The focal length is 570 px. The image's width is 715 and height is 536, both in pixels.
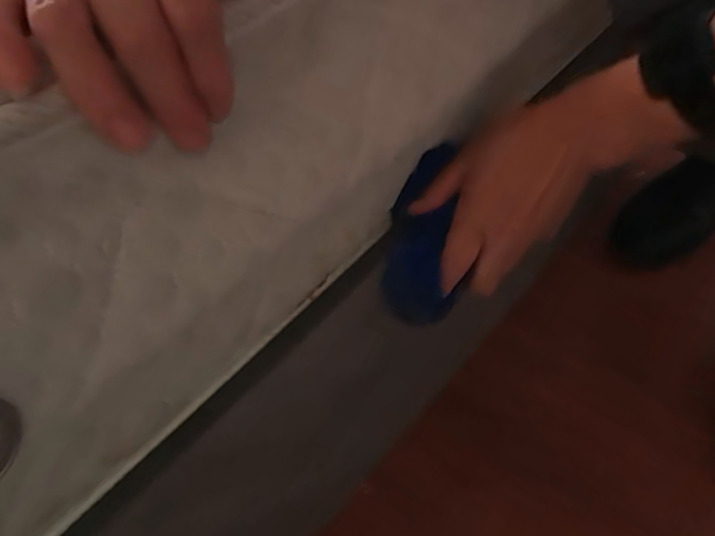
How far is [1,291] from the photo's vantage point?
0.628 feet

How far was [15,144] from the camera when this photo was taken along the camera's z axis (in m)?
0.184

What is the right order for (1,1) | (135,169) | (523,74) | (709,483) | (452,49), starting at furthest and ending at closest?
1. (709,483)
2. (523,74)
3. (452,49)
4. (135,169)
5. (1,1)

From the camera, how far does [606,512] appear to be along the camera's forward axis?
0.512 m

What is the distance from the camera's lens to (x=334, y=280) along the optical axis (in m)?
0.367

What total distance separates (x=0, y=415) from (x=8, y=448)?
0.017 meters

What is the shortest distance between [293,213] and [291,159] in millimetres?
26

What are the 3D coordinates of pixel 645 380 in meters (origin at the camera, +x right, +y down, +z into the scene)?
(0.275, 0.108, 0.560)

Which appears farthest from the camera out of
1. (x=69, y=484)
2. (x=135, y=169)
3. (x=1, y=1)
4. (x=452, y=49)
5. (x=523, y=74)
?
(x=523, y=74)

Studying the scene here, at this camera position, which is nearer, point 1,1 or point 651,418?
point 1,1

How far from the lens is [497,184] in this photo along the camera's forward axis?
0.363m

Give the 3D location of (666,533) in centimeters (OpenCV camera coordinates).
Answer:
(25.4, 21.9, 48.3)

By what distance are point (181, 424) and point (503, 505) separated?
0.360 m

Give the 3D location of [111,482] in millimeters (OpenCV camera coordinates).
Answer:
(-127, 110, 288)

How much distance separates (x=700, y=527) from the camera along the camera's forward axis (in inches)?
18.64

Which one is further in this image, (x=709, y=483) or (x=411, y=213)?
(x=709, y=483)

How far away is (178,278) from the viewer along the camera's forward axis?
0.239 metres

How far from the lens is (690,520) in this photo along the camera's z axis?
47.9 cm

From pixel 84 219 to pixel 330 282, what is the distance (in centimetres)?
18.1

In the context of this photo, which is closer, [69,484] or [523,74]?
[69,484]

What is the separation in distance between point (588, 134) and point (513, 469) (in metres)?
0.351

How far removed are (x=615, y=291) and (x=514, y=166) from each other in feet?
1.036

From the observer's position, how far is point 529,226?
0.368 meters
